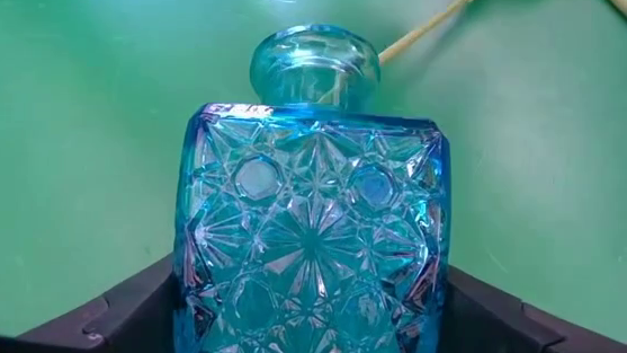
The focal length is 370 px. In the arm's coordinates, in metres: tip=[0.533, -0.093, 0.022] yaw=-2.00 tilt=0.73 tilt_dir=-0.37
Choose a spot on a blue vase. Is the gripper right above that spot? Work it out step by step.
Blue vase: at (313, 241)
Spot straight below the gripper: (303, 265)
Error right in the image ≈ 0.001 m
Error up in the image ≈ 0.000 m
Image right, in the arm's axes = (cos(yaw), sin(yaw)) = (cos(-2.00), sin(-2.00)) = (-0.416, -0.909)
Image up, in the arm's axes = (-sin(yaw), cos(yaw)) = (0.909, -0.416)
Move = error right × image right + error up × image up = 0.001 × (-0.416, -0.909) + 0.000 × (0.909, -0.416) = (0.000, -0.001) m
Goal = tip + move = (0.533, -0.093) + (0.000, -0.001) = (0.533, -0.094) m
Length of the move = √(0.000² + (-0.001)²) = 0.001 m
Lined up (within 0.02 m)? 0.001 < 0.02, so yes
